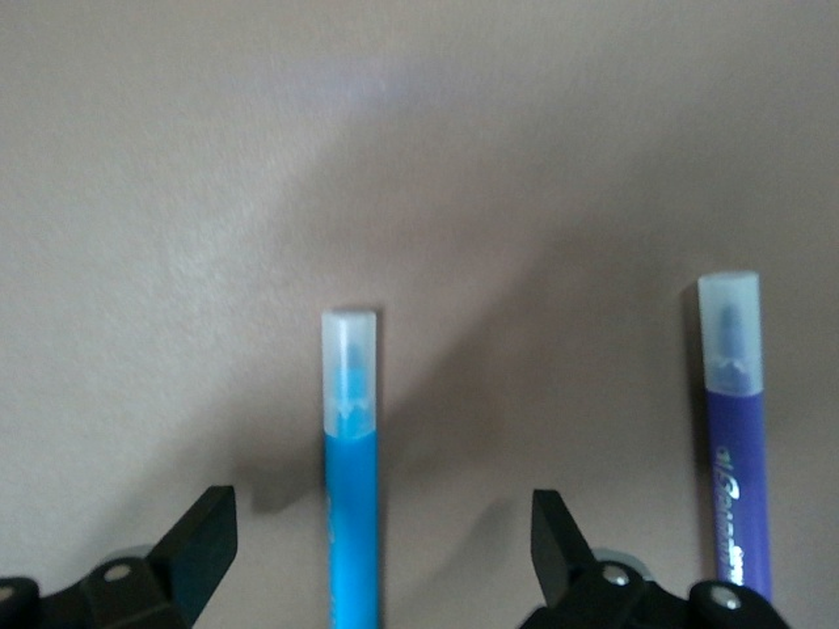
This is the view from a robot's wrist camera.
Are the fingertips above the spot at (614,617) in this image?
Yes.

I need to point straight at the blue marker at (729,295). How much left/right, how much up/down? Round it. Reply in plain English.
Aligning the claw with the blue marker at (729,295) in the gripper's frame takes 10 centimetres right and 7 centimetres up.

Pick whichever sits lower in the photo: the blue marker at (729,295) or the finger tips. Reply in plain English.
The finger tips are lower in the photo.

